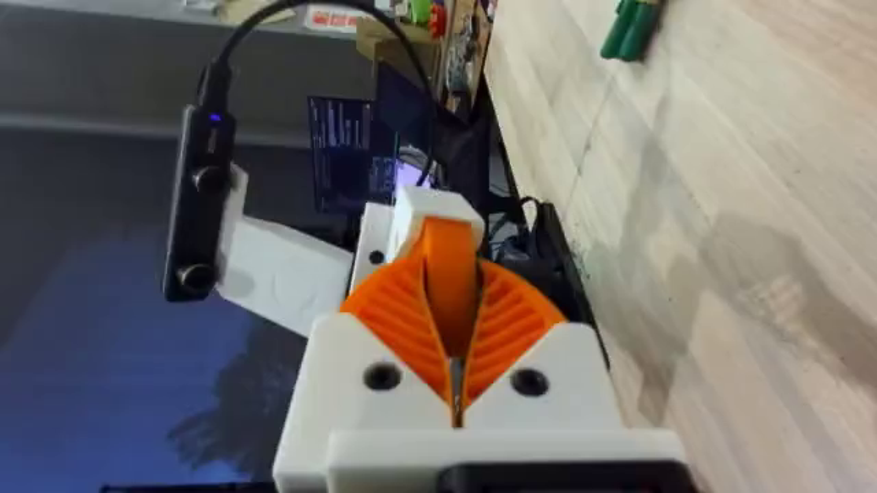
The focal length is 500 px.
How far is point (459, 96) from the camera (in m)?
1.456
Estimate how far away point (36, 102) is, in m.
2.389
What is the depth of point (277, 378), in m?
2.001
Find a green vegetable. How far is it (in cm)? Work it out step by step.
Location: (635, 30)
Edges: (613, 22), (652, 36)
Size in the image = sqrt((652 - 613)^2 + (36 - 22)^2) = 41 px
Real size ≈ 2.8 cm
Distance = focal length * real size / size in the image = 500 * 2.8 / 41 = 34.1 cm
